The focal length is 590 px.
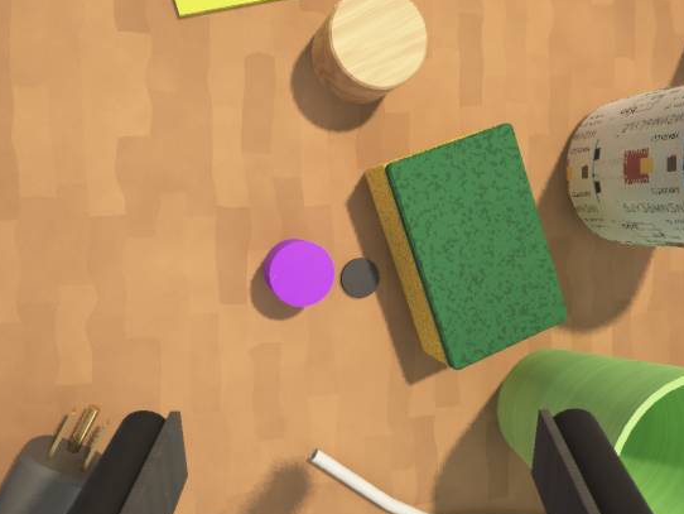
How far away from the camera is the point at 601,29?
295 mm

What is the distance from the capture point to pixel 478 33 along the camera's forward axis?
0.28 meters

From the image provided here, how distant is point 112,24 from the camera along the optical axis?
238 mm

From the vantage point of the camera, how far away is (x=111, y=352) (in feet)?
0.81

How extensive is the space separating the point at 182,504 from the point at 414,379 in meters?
0.12

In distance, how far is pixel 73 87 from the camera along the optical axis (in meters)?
0.24

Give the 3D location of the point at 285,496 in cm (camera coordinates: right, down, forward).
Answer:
(-2.5, 10.8, 27.1)

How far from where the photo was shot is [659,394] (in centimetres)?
20.4

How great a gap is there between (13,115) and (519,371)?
246mm

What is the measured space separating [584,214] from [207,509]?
0.22 meters

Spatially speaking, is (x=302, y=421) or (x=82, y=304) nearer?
(x=82, y=304)

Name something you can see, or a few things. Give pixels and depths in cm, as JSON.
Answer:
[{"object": "sponge", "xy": [468, 245], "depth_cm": 24.7}, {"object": "cup", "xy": [672, 446], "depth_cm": 26.3}, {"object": "can", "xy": [678, 166], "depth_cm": 22.3}, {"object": "coin", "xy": [360, 277], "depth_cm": 27.0}, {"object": "cylinder", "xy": [299, 272], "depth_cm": 24.3}, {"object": "plug", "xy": [43, 484], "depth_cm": 21.3}]

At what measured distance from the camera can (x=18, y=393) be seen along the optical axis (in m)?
0.24

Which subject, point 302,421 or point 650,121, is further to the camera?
point 302,421

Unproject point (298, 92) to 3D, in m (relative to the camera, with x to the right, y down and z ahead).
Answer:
(-0.019, -0.072, 0.259)

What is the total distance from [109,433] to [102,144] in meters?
0.12

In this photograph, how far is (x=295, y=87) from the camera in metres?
0.26
